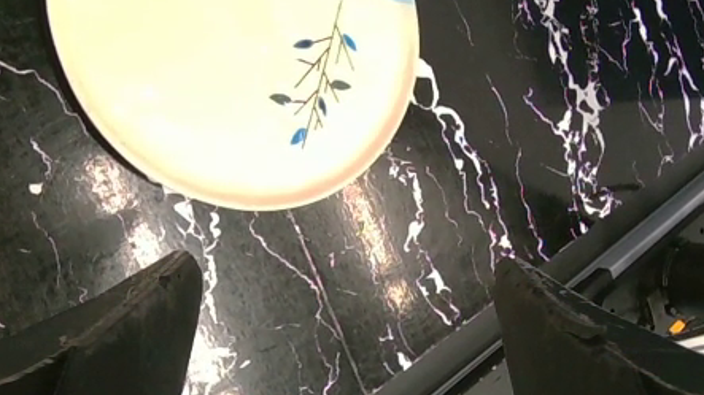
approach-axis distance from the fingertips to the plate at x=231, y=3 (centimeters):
20.7
